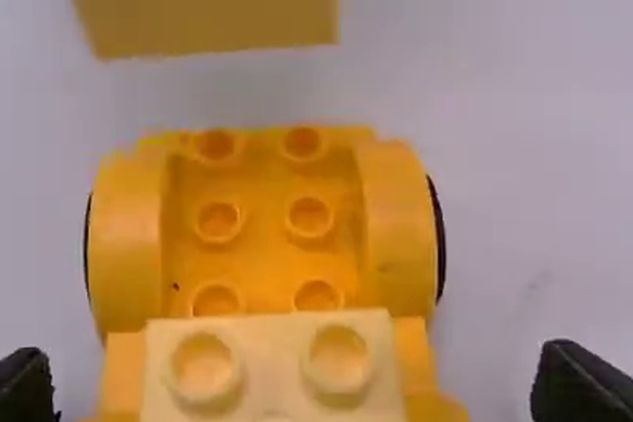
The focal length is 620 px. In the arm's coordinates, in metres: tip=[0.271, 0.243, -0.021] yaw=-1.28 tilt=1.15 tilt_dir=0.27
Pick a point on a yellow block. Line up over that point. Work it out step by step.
Yellow block: pixel (218, 222)
Spot straight below the gripper: (296, 379)
Error right in the image ≈ -0.015 m
Error up in the image ≈ 0.027 m
Image right, in the arm's axes = (cos(yaw), sin(yaw)) = (cos(-1.28), sin(-1.28)) = (0.287, -0.958)
Image up, in the arm's axes = (-sin(yaw), cos(yaw)) = (0.958, 0.287)
Move = error right × image right + error up × image up = -0.015 × (0.287, -0.958) + 0.027 × (0.958, 0.287) = (0.022, 0.022) m
Target = tip + move = (0.271, 0.243) + (0.022, 0.022) = (0.293, 0.265) m
Distance to move = √(0.022² + 0.022²) = 0.031 m
Lined up already (within 0.02 m)? 0.031 ≥ 0.02, so no
